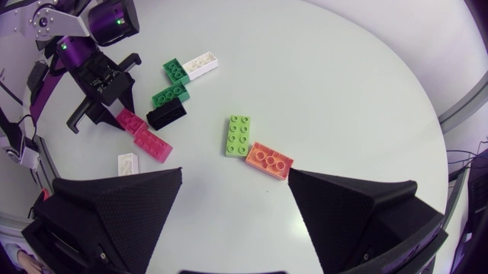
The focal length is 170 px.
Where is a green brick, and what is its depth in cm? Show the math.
Position in the image: (239, 122)
Edges: (228, 135), (248, 137)
Apparent size = √((248 - 228)² + (137 - 135)²) = 20 px
Actual size ≈ 2.9 cm
Depth = focal length · actual size / apparent size = 170 · 2.9 / 20 = 24.6 cm
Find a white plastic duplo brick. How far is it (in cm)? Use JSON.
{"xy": [203, 63], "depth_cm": 32.1}
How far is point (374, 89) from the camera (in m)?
0.315
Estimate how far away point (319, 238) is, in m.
0.067
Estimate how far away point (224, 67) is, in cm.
33.2
